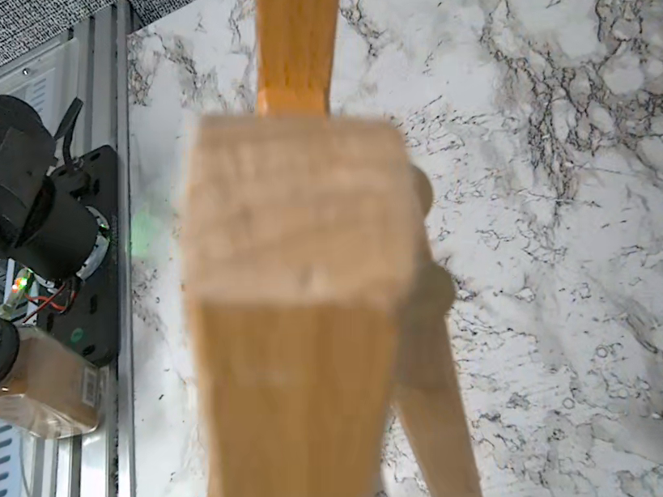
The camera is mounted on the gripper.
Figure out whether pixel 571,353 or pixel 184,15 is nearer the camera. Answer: pixel 571,353
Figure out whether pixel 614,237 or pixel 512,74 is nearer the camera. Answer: pixel 614,237
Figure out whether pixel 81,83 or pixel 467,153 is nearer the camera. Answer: pixel 467,153
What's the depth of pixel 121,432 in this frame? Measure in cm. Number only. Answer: 35.7
